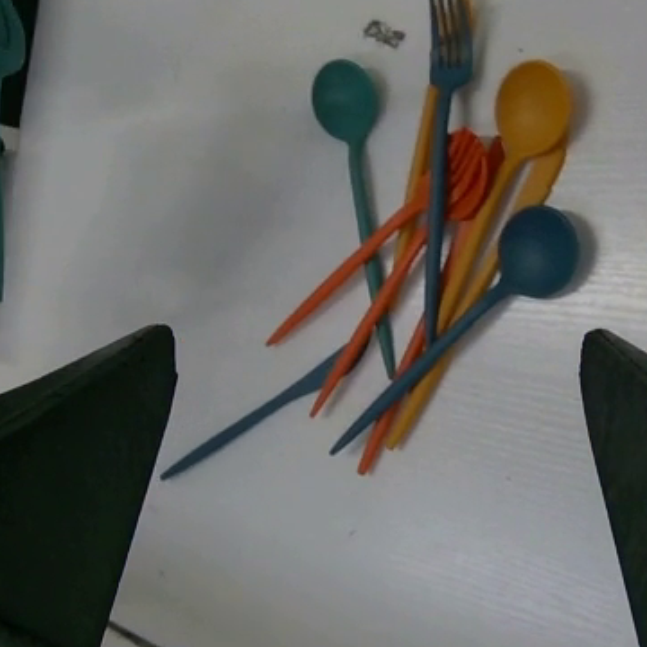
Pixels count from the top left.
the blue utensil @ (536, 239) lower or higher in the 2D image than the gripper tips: higher
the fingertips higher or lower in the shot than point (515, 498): higher
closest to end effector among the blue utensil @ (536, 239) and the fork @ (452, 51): the blue utensil
